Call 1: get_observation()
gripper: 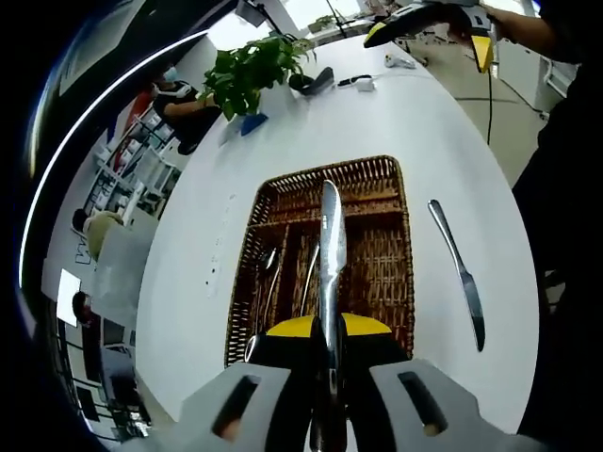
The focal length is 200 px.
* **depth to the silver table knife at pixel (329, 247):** 129 mm
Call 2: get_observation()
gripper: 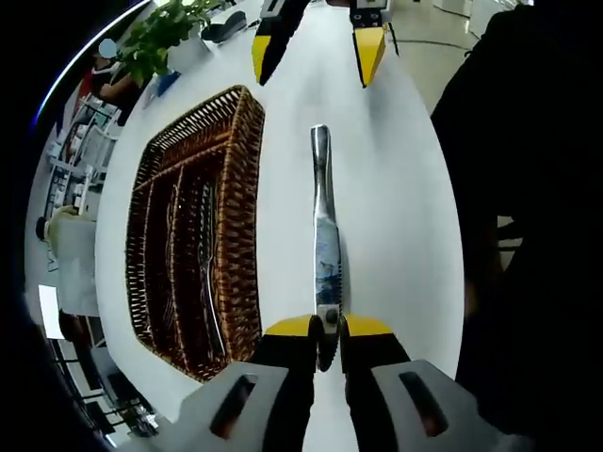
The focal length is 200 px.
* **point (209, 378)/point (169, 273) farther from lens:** point (169, 273)
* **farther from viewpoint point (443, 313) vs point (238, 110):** point (238, 110)
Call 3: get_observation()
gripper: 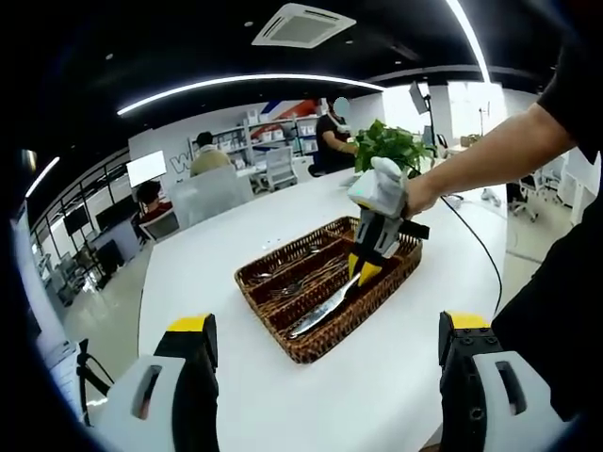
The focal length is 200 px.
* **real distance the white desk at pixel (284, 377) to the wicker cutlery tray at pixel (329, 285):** 183 mm
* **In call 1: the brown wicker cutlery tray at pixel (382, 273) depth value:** 249 mm
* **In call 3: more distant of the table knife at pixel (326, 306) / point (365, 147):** point (365, 147)
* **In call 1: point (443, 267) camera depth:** 220 mm
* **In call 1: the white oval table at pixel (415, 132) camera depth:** 336 mm
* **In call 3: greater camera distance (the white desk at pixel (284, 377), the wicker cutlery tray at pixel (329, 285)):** the wicker cutlery tray
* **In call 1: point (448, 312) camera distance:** 192 mm
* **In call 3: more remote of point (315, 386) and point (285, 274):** point (285, 274)
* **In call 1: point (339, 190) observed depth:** 335 mm
